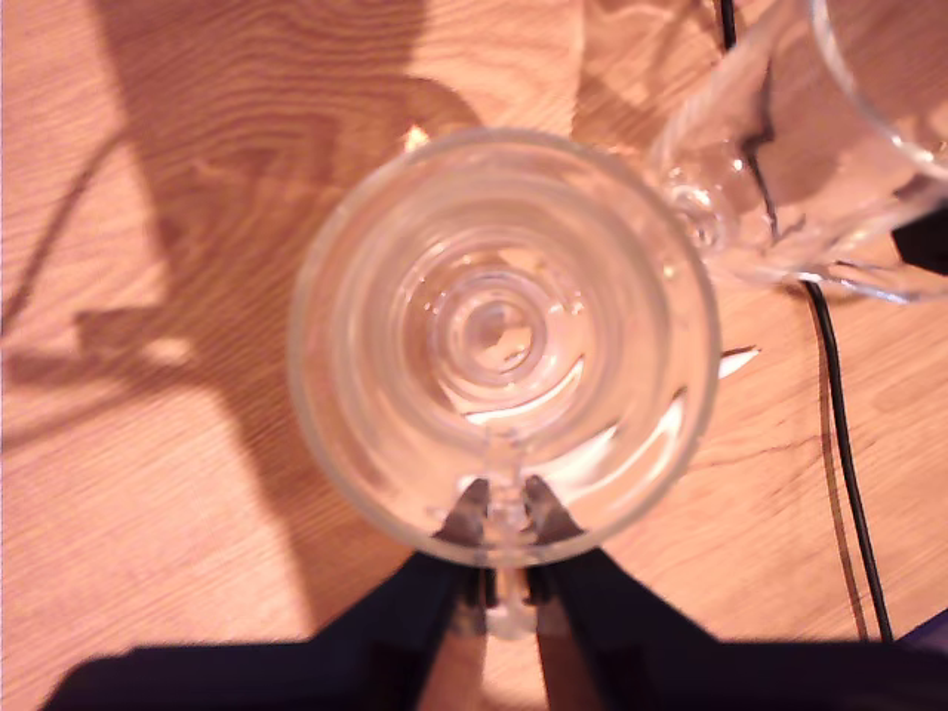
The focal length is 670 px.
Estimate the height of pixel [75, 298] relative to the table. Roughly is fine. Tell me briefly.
It's 0 cm up.
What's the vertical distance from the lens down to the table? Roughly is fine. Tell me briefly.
It's 24 cm up.
